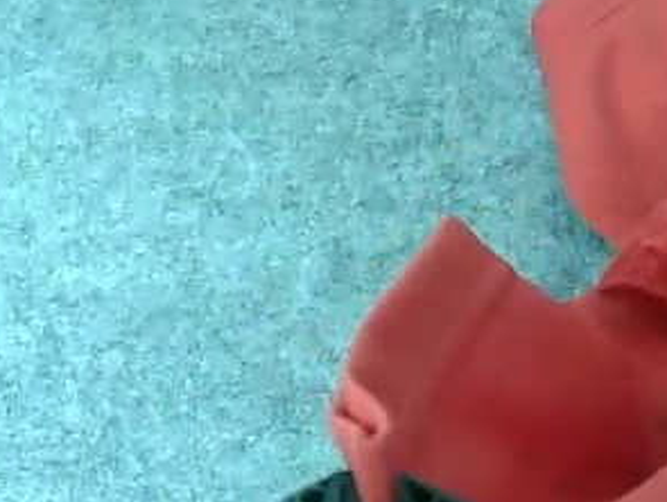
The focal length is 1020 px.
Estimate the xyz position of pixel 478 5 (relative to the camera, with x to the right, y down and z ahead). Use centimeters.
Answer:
(4.6, -7.7, 32.6)

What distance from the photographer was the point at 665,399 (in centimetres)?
20.2

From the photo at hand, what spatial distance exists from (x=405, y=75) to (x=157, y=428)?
13.6 centimetres

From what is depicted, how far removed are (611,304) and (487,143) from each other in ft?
0.383

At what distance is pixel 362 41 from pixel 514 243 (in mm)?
84

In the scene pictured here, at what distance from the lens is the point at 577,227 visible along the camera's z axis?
0.299m

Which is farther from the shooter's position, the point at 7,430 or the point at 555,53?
the point at 7,430

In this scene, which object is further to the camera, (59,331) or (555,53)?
(59,331)

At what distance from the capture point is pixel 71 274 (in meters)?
0.348

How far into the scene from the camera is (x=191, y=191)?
341mm

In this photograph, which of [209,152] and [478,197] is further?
[209,152]

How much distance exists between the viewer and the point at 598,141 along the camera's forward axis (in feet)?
0.912

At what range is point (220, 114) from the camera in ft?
1.130

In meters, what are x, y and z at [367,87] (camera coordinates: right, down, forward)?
(0.011, -0.052, 0.331)

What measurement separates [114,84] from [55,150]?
0.030 meters

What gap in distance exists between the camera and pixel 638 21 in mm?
282

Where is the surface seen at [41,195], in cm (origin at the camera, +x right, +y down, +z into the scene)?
(-9.7, -1.8, 35.8)

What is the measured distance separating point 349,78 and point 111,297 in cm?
10.5

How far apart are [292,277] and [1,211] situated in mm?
108

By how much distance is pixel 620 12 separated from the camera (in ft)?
0.946

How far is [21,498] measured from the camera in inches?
13.20
